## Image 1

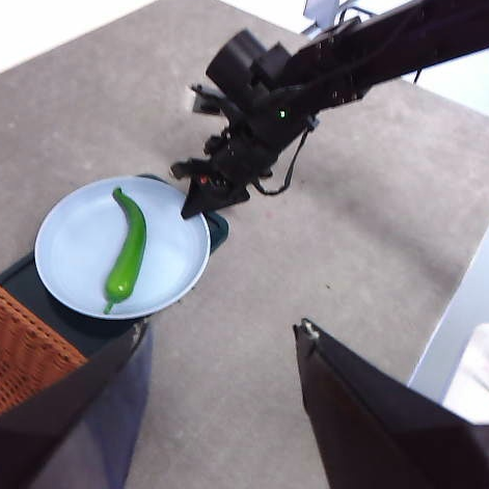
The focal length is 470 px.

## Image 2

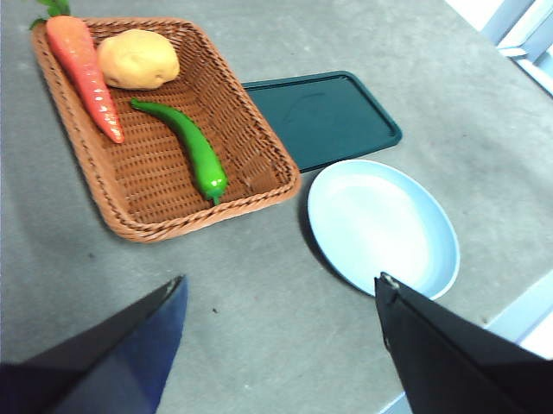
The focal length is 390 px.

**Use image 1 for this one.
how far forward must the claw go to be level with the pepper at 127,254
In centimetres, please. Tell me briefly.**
Estimated 40.5 centimeters.

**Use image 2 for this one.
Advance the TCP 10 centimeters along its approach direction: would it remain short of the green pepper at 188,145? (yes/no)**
yes

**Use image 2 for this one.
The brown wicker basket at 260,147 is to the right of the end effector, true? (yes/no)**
no

